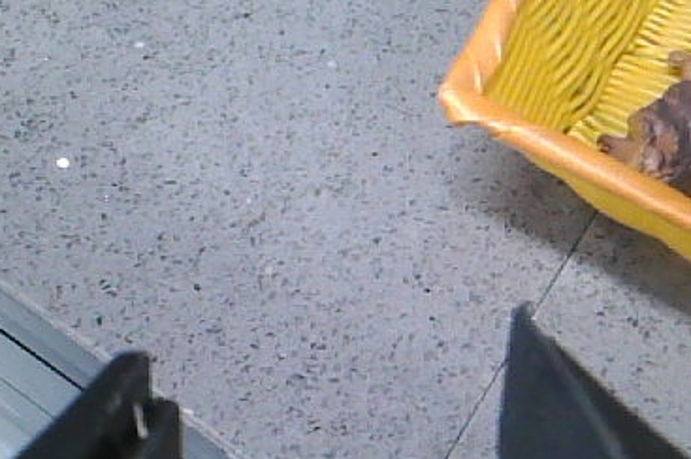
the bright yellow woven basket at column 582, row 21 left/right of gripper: right
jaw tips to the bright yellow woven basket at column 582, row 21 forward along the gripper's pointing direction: 241 mm
